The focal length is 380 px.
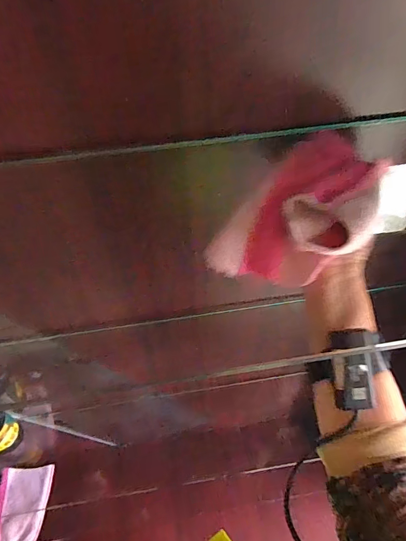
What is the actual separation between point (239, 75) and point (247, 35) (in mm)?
80

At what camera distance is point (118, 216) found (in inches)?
40.28

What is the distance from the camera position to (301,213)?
38.0cm

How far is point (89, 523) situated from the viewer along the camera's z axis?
1100 millimetres

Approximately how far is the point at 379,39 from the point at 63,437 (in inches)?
52.34

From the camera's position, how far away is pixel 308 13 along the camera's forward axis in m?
0.820

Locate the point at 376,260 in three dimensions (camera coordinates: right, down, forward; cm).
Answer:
(41.7, -2.0, 91.9)

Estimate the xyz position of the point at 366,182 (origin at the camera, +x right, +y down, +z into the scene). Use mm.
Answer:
(163, -86, 390)

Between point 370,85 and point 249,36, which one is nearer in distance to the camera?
point 370,85

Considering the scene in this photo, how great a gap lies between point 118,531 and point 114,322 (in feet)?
2.110

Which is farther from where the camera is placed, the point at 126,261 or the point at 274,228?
the point at 126,261

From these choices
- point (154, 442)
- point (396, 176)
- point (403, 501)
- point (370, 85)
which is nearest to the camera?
point (403, 501)

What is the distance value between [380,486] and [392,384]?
0.104m

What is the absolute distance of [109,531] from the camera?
1.082 metres

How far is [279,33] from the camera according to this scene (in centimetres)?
89.0

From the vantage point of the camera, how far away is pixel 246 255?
1.371 feet

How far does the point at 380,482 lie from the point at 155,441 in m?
0.960

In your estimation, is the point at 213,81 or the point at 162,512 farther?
the point at 162,512

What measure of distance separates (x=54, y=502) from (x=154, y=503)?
315 mm

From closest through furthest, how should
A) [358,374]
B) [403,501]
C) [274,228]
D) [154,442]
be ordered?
[403,501]
[358,374]
[274,228]
[154,442]

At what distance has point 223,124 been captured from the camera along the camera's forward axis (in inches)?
40.39

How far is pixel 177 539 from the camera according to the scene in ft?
3.525

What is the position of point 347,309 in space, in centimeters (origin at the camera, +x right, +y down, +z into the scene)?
(14.4, 4.0, 38.0)
